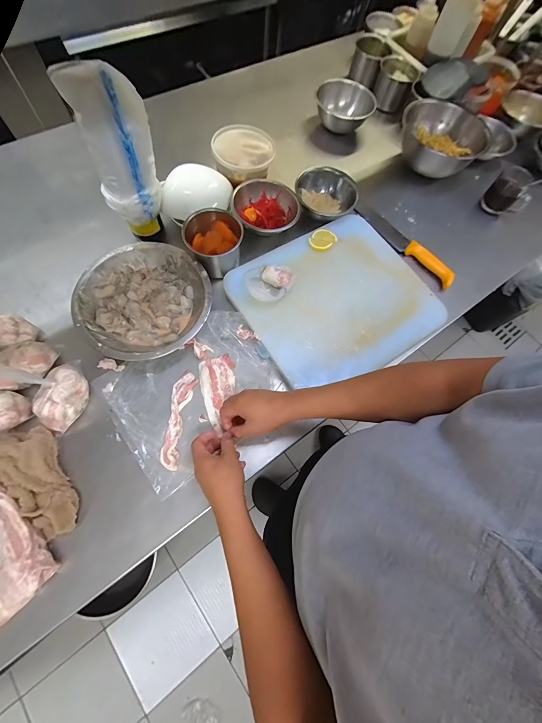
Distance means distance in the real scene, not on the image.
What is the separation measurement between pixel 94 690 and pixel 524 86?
100.56 inches

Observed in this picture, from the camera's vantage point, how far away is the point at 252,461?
21.54 inches

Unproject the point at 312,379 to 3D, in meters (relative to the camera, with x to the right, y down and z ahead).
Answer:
(0.080, 0.036, 0.589)

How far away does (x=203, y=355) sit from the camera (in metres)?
0.604

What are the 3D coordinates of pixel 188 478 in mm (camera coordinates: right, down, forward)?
(-144, 204, 531)

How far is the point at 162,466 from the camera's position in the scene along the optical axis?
1.747 ft

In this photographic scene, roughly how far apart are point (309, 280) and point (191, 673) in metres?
1.424

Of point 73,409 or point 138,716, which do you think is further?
point 138,716

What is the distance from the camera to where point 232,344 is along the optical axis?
23.78 inches

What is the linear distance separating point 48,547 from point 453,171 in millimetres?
1221

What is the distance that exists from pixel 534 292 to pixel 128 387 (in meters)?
1.702

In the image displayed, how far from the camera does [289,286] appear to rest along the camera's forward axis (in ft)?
2.059

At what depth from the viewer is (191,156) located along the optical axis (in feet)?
3.335

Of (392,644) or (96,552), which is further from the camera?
(96,552)

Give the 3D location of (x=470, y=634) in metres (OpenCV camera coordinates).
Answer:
(0.113, 0.155, 0.173)

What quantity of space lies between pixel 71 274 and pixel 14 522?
19.20 inches

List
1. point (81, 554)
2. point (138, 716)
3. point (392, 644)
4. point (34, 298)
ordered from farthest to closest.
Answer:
1. point (138, 716)
2. point (34, 298)
3. point (81, 554)
4. point (392, 644)

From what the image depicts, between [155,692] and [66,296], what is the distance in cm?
140.1

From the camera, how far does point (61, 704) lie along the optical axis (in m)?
1.067

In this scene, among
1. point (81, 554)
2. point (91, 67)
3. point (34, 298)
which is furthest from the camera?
point (34, 298)

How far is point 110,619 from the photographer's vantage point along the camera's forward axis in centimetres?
113.0

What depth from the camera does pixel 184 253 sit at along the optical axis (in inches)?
24.38

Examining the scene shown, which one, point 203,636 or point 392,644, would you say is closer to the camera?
point 392,644
